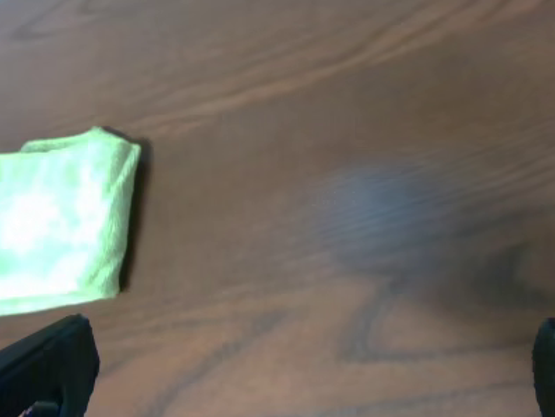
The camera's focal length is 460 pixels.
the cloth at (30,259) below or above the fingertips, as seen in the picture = above
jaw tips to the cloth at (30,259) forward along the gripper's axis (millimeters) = 214
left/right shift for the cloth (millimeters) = left 212
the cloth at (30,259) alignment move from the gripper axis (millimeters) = left 212, down 122
